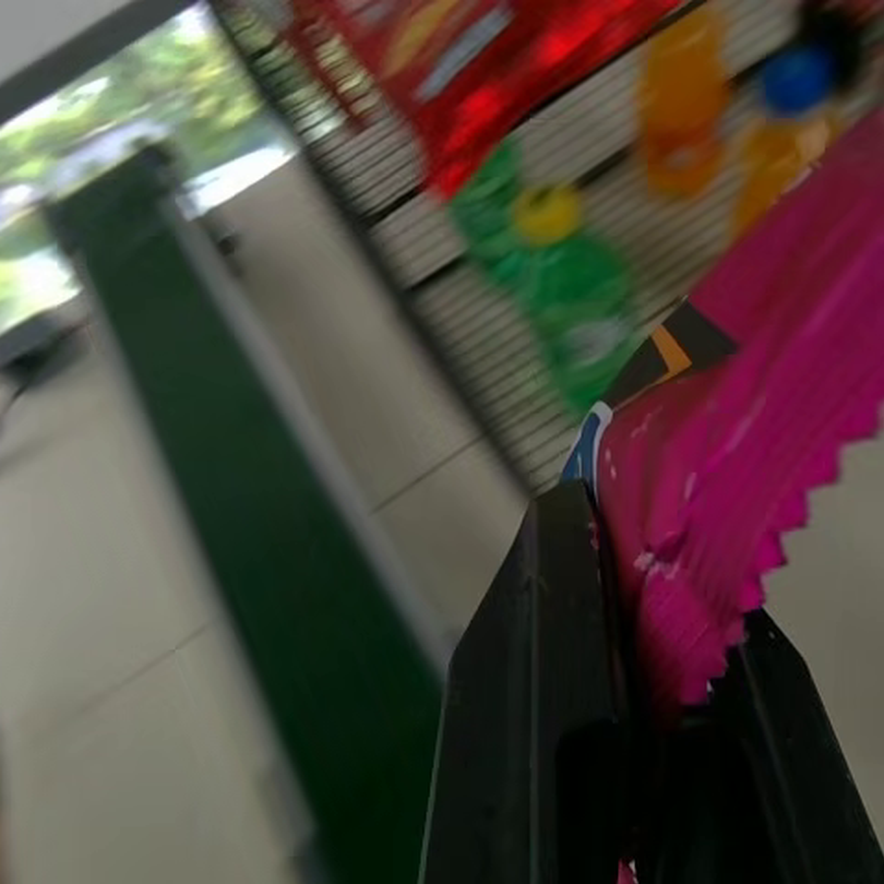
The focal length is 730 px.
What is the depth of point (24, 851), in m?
0.413
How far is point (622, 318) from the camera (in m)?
0.388
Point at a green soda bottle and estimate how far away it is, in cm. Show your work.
Pixel: (576, 285)
Opposite edges: (526, 315), (626, 269)
Span in pixels = √((626 - 526)² + (315 - 269)²) = 110 px
Actual span ≈ 5.7 cm
Distance = focal length × actual span / span in pixels = 730 × 5.7 / 110 = 37.8 cm
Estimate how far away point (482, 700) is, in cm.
6.1
